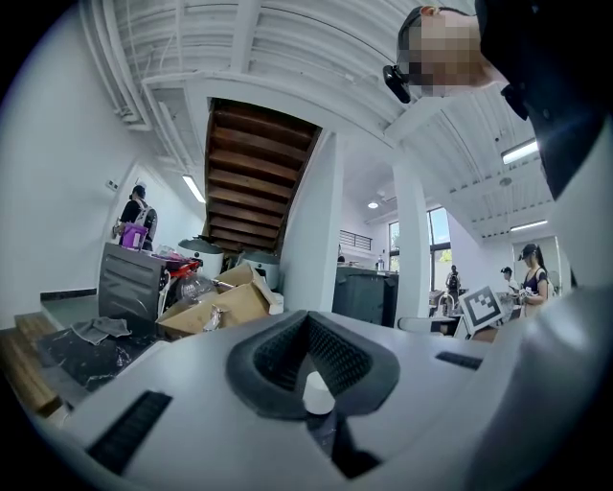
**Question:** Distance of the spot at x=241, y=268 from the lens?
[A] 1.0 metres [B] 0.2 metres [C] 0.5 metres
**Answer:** [A] 1.0 metres

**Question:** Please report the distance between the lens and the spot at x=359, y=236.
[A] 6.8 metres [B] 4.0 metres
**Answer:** [A] 6.8 metres

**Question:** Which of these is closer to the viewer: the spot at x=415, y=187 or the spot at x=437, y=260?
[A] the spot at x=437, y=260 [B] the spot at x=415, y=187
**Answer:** [B] the spot at x=415, y=187

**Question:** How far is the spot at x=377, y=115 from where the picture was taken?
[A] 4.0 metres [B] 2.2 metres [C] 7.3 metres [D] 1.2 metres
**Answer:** [D] 1.2 metres

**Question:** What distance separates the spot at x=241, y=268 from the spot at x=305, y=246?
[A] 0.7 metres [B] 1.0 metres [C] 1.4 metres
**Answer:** [A] 0.7 metres

